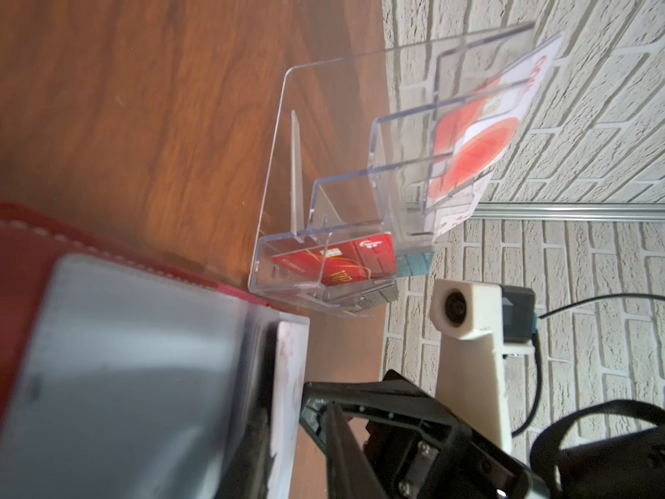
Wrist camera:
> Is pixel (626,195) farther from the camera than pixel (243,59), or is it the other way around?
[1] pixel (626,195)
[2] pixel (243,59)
1
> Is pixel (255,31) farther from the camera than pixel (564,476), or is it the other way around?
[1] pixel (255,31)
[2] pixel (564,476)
2
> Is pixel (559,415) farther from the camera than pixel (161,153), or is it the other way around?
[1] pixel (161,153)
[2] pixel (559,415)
2
